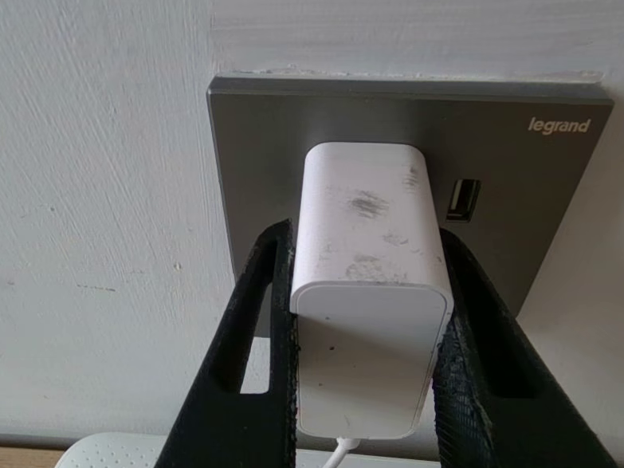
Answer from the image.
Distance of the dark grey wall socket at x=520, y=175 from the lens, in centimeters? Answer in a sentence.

Along the camera's viewing axis, the dark grey wall socket at x=520, y=175 is 12.0 centimeters out.

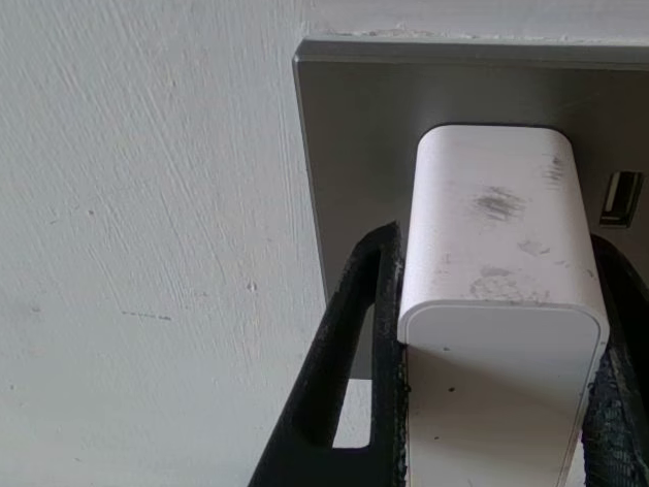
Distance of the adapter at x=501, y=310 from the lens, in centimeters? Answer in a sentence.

Along the camera's viewing axis, the adapter at x=501, y=310 is 8.9 centimeters out.

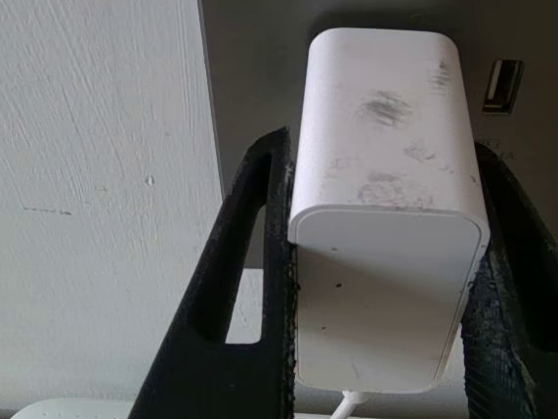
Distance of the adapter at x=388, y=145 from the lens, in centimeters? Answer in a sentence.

Along the camera's viewing axis, the adapter at x=388, y=145 is 9.9 centimeters out.

